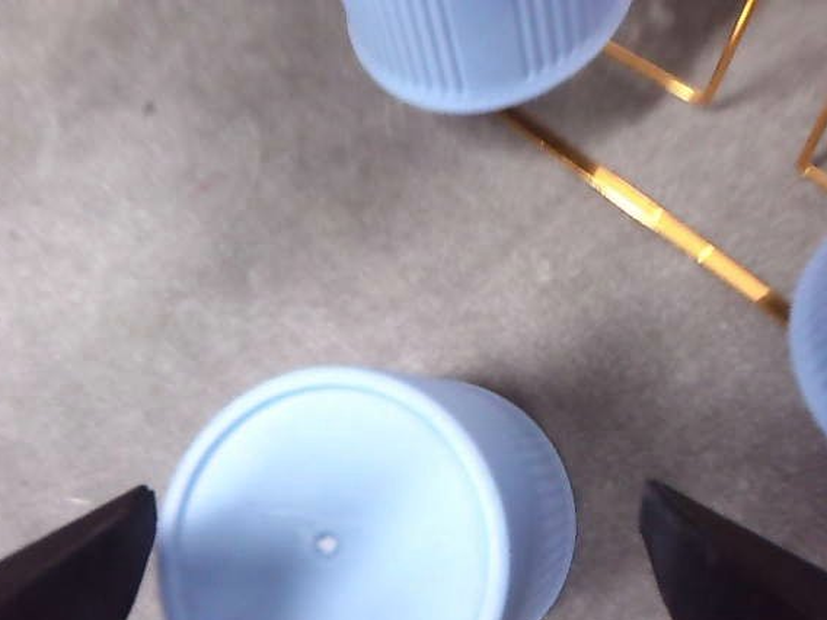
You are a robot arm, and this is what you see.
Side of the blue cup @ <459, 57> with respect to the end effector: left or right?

right

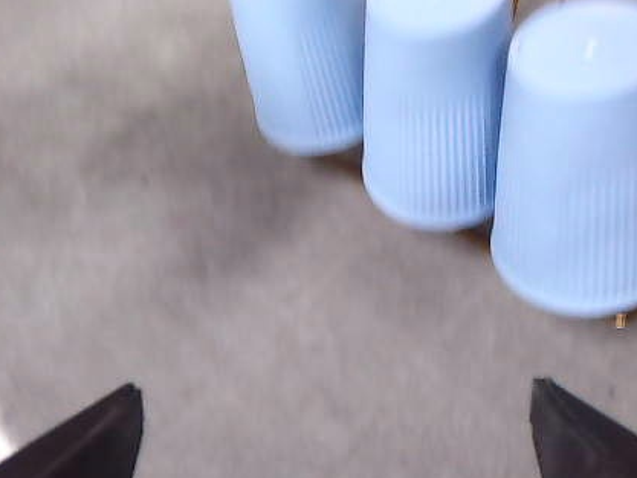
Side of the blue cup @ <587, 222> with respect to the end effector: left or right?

right

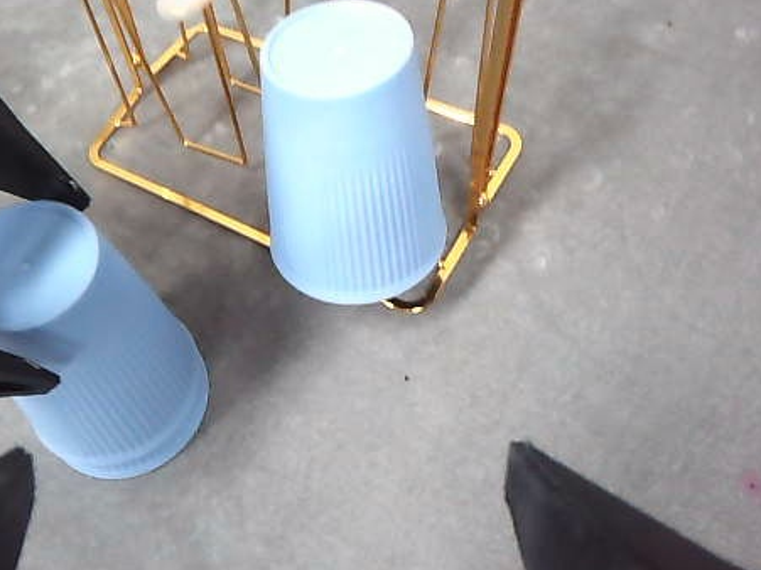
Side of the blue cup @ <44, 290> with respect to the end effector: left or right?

left

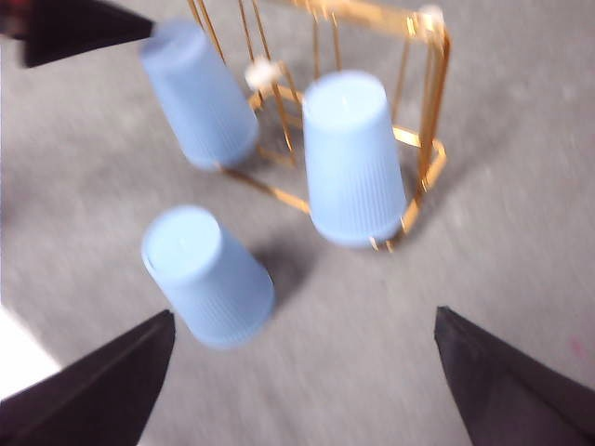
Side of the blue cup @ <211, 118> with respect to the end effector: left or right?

left

